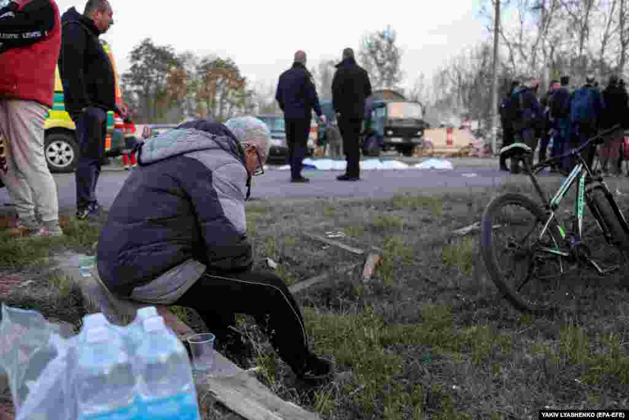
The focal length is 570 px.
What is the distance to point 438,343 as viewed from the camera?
3.40 m

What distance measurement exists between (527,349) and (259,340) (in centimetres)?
155

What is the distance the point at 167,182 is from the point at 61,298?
148 centimetres

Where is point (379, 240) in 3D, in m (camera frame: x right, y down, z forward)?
(0.63, 0.29, 5.47)

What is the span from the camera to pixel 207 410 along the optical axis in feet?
7.30

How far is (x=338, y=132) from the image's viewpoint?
75.8 feet

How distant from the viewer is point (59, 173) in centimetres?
1111

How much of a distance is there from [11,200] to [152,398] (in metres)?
4.19

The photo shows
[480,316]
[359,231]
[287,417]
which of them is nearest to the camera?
[287,417]

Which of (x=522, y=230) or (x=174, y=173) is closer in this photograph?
(x=174, y=173)

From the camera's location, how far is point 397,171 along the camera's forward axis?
13172 mm

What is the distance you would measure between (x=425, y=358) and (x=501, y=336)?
0.60 meters

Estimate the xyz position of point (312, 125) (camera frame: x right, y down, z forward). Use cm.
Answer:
(-6, -348, 2361)

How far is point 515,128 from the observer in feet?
38.2

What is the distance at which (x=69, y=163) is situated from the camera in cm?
1133

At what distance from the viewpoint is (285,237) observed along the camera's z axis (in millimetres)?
5348

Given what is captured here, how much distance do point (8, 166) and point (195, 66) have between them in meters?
39.9

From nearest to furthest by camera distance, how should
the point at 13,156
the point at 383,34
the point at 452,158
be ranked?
the point at 13,156 → the point at 452,158 → the point at 383,34

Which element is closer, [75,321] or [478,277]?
[75,321]

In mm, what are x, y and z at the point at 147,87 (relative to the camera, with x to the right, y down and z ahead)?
(-13186, -9665, 45094)

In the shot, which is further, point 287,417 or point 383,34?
point 383,34

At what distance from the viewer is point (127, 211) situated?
2.39 m

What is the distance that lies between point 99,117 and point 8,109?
3.53 ft
